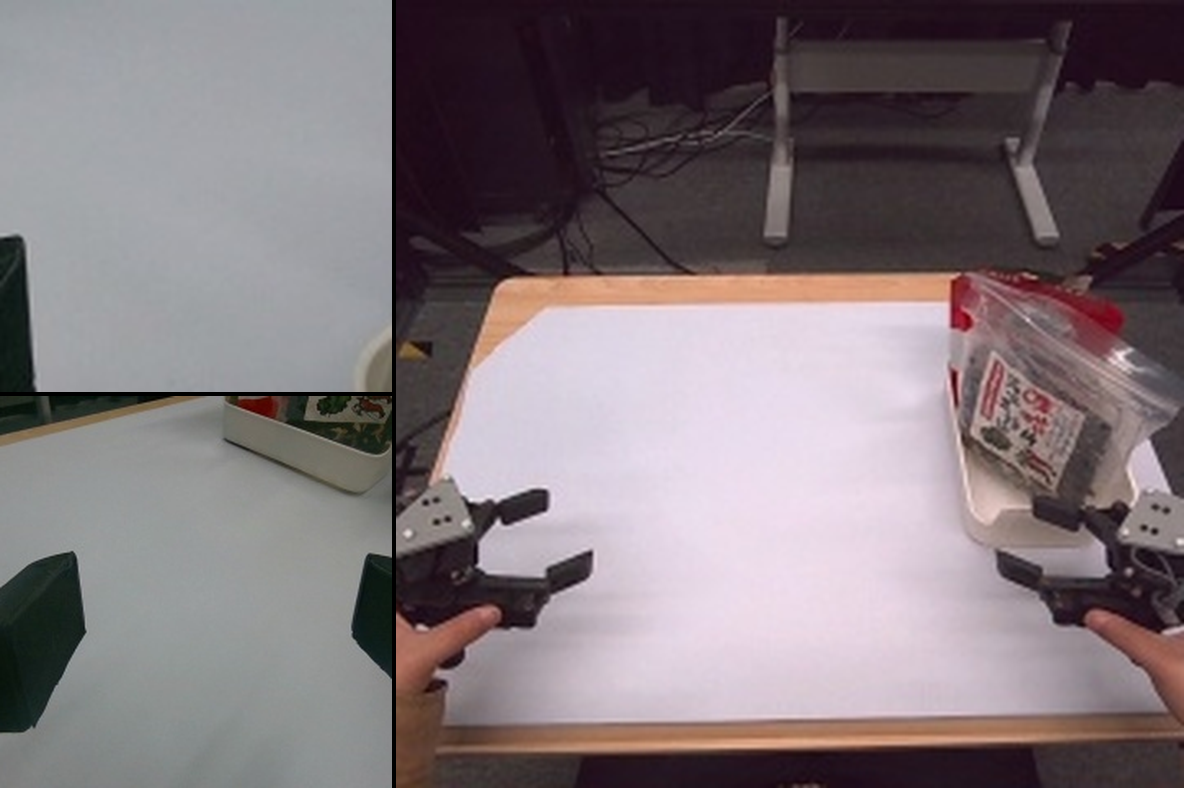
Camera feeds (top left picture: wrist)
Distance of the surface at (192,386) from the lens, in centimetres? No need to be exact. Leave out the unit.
23

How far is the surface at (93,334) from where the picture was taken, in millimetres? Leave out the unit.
253

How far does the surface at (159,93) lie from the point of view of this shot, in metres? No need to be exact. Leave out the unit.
0.39

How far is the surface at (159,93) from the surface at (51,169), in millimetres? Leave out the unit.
86

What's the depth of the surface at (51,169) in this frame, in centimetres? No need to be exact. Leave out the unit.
34

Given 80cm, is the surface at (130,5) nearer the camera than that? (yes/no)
yes

